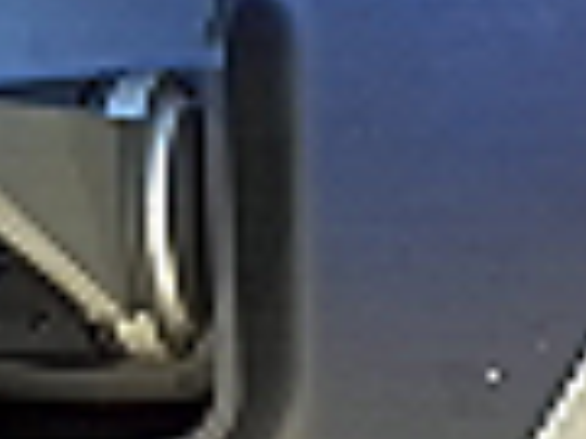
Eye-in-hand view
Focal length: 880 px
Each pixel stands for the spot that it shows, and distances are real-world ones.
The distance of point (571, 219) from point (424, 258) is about 6.1 centimetres.
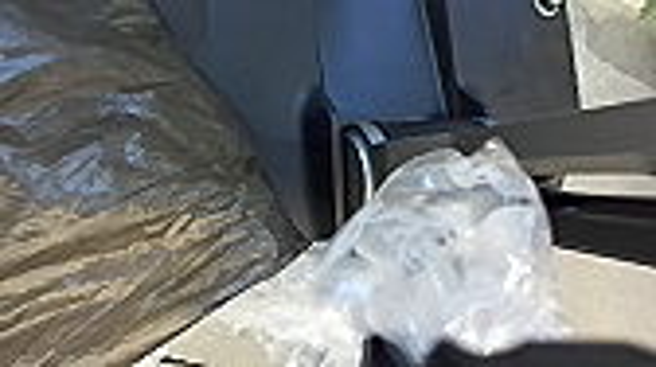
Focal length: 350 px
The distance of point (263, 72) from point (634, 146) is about 33.9 centimetres.
